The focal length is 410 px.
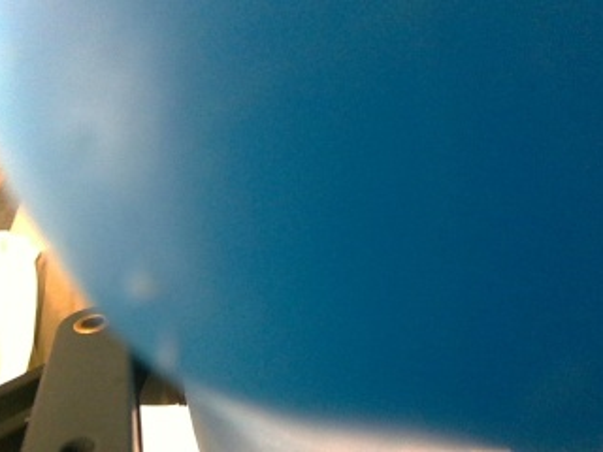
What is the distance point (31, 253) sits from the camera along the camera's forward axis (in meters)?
0.394

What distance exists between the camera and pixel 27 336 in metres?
0.338

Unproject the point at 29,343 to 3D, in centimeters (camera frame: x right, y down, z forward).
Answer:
(-23.7, 10.3, 33.6)

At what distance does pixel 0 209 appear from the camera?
1.134 meters

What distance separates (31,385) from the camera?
6.8 cm

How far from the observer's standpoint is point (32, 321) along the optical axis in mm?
349

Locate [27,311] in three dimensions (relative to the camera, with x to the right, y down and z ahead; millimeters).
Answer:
(-248, 78, 349)

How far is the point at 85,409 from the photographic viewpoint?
0.055 meters

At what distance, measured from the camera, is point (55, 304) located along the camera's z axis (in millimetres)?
379

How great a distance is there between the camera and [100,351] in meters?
0.068

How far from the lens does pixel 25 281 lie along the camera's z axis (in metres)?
0.363
